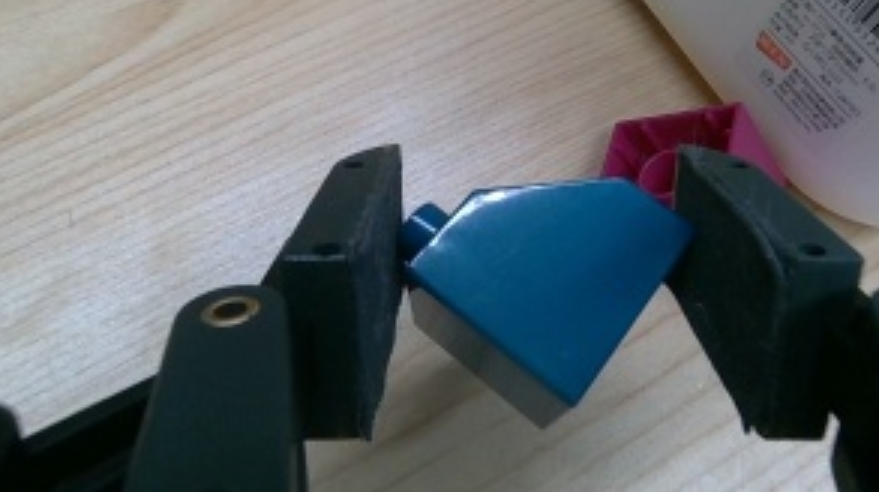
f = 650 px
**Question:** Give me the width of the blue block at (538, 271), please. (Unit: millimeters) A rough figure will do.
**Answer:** about 28 mm

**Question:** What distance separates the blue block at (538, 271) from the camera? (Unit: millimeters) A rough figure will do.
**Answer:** about 88 mm

